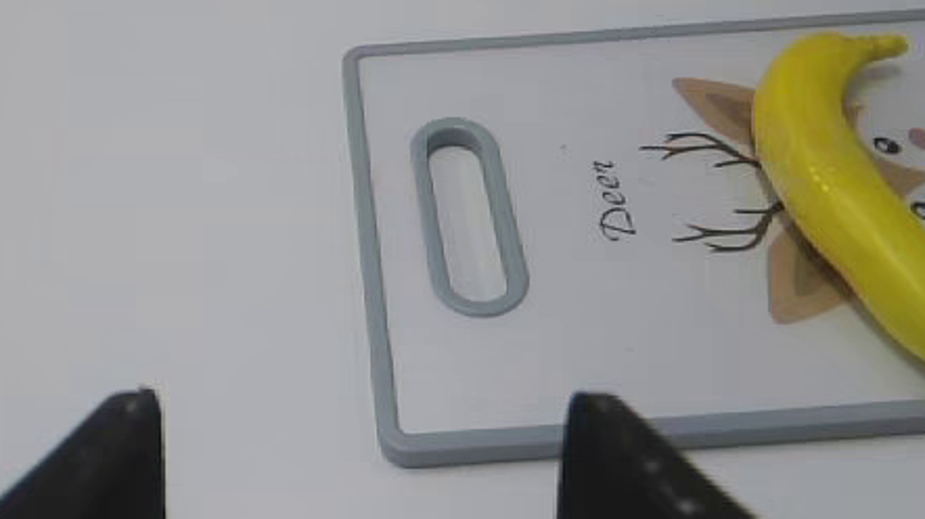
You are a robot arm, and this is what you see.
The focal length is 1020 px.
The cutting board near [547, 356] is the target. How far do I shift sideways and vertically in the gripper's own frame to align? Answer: Right: 3.0 inches, down: 5.0 inches
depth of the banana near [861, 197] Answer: 15.9 inches
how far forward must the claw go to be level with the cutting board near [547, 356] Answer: 10.0 inches
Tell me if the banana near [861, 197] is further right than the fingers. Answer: Yes
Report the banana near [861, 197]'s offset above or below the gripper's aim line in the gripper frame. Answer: Down: 2.8 inches
